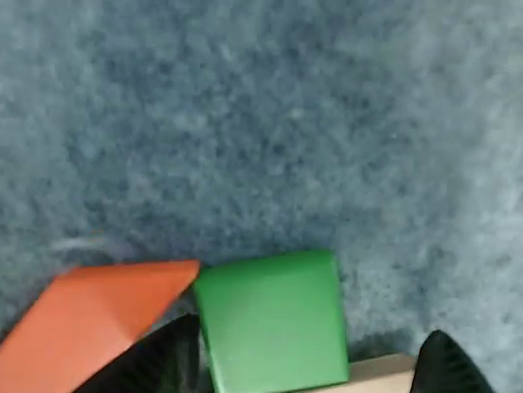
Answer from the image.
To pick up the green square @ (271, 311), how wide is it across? 3.5 cm
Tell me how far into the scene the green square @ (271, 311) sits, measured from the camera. 11.3 cm
